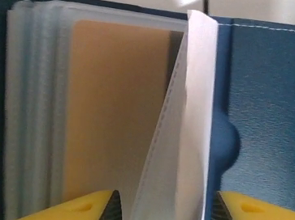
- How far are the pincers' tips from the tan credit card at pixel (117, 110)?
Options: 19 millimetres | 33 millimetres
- 33 millimetres
